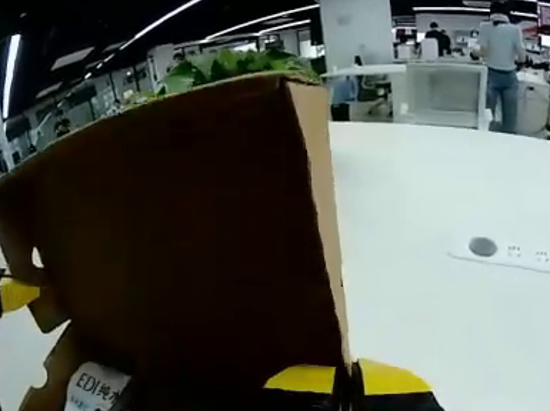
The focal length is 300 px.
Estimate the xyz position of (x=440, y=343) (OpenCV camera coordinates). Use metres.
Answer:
(0.152, 0.133, 0.234)

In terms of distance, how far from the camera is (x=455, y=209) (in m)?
0.419

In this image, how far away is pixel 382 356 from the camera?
245 mm

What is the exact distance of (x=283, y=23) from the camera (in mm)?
5030

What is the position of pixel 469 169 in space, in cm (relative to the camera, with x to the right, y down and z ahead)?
(39.7, -8.2, 53.0)

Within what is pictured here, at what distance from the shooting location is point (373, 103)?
4.124m

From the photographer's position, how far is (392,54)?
454.6 centimetres

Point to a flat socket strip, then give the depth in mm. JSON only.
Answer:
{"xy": [537, 257], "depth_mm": 276}

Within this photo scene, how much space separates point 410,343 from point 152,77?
649.2 cm

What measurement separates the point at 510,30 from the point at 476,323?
2.603 metres

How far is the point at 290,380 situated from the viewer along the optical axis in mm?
88

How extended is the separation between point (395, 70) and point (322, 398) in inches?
132.56

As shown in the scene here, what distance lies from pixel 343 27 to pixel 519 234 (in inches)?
211.14

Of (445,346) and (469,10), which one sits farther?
(469,10)

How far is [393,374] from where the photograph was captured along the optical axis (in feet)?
0.279

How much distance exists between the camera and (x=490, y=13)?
1686 mm

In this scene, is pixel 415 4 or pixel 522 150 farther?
pixel 415 4
